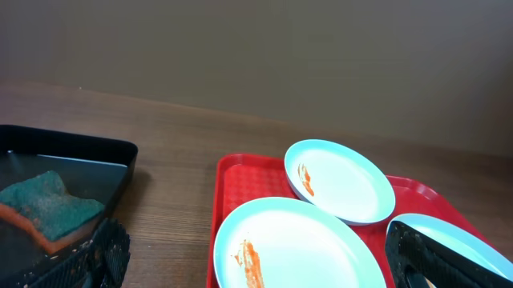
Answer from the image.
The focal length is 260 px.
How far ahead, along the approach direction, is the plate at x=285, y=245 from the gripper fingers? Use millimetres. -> Looks like 155 millimetres.
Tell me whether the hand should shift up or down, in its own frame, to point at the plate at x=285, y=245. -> For pointing at the plate at x=285, y=245, the required vertical shift in gripper coordinates is down.
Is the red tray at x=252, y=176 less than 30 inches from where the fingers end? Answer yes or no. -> Yes.
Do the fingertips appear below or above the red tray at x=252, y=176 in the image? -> In the image, the fingertips are below the red tray at x=252, y=176.
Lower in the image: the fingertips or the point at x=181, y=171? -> The fingertips are lower in the image.
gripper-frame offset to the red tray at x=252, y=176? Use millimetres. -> Go 8 millimetres left, 156 millimetres down and 280 millimetres forward.
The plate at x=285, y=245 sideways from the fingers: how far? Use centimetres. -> Estimate: 3.5 centimetres right.
